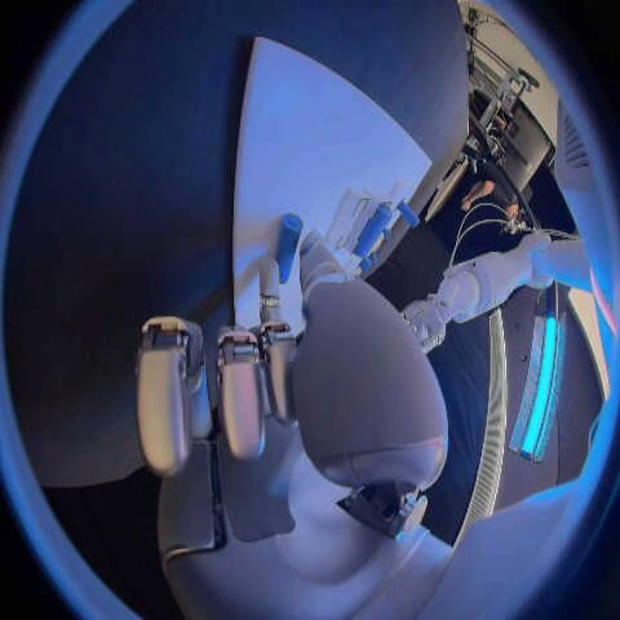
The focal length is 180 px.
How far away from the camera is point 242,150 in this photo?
65 millimetres

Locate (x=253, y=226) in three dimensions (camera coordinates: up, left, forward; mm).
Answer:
(42, 33, 104)

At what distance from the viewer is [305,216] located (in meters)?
0.13

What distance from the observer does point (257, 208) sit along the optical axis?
96 mm

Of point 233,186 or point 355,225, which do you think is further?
point 355,225

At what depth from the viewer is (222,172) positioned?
68 mm

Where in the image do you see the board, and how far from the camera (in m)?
(297,128), 0.075 m

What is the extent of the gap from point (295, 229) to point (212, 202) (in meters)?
0.05

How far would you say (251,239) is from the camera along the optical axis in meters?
0.11

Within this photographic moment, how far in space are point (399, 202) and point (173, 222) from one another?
0.32 metres

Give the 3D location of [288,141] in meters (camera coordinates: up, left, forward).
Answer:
(0.073, 0.009, 0.077)

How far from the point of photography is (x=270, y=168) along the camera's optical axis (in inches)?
3.26

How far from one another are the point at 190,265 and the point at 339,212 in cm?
13.9

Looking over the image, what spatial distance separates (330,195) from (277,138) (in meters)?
0.07

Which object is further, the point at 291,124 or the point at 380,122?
the point at 380,122

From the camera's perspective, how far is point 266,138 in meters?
0.07

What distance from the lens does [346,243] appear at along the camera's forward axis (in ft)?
0.64

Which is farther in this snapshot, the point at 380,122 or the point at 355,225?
the point at 355,225
